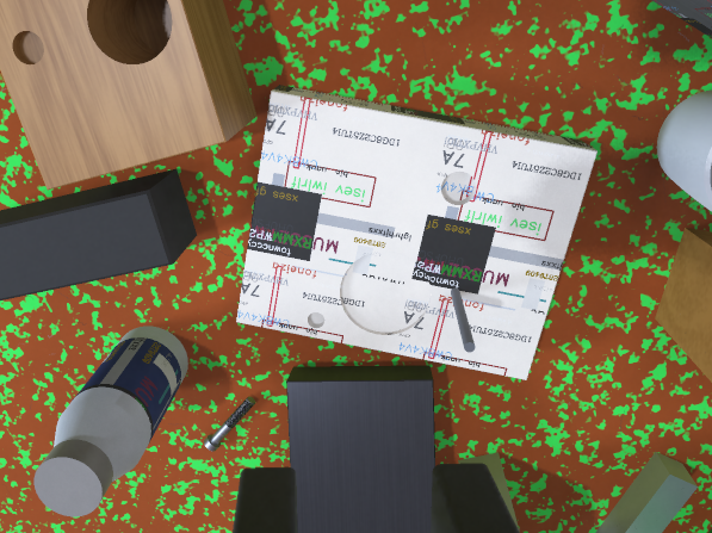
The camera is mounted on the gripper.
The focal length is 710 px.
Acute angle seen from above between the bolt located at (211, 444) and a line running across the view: 50°
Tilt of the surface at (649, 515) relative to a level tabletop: 0°
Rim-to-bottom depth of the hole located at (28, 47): 0.006 metres
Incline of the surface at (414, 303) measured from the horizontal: 0°
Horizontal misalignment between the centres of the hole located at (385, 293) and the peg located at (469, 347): 0.034 metres
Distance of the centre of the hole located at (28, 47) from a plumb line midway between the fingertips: 0.154 metres
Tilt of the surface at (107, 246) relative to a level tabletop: 0°
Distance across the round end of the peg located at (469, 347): 0.005 metres
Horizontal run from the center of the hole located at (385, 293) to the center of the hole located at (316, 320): 0.038 metres
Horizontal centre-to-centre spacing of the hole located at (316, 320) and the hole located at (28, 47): 0.176 metres
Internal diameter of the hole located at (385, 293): 0.045 metres
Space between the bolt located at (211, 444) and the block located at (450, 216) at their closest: 0.057 metres
